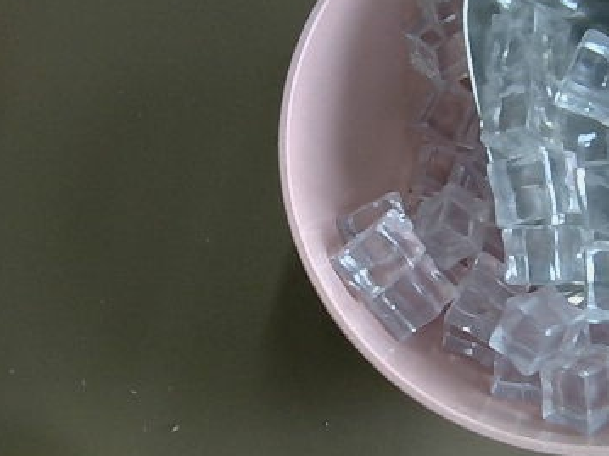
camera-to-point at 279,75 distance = 37.0 centimetres
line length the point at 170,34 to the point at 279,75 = 5.5 centimetres
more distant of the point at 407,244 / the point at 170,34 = the point at 170,34
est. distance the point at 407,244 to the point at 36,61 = 21.1 centimetres
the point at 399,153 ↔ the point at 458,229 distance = 6.0 centimetres
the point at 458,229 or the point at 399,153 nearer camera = the point at 458,229
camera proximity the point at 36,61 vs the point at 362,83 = the point at 362,83
